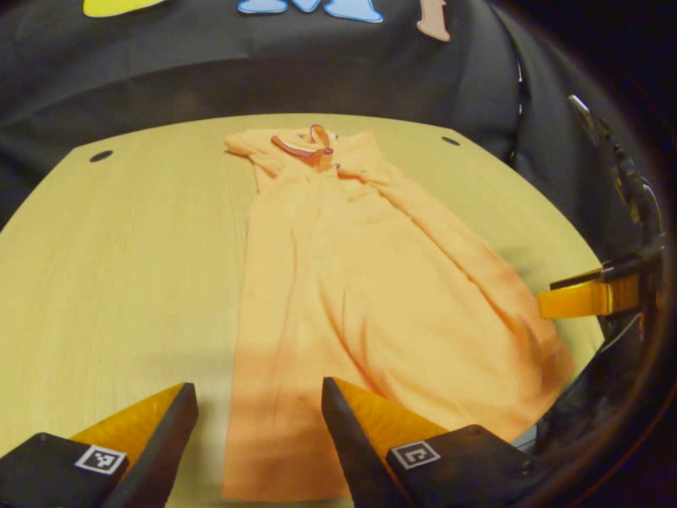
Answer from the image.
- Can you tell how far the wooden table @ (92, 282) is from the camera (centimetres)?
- 18.6 cm
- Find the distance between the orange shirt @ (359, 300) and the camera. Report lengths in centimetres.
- 22.9 cm
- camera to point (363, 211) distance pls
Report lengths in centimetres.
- 32.8 cm
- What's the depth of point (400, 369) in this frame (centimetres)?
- 18.8 cm
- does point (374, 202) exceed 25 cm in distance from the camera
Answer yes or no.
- yes
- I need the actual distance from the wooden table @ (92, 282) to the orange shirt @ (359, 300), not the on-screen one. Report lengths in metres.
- 0.255 m
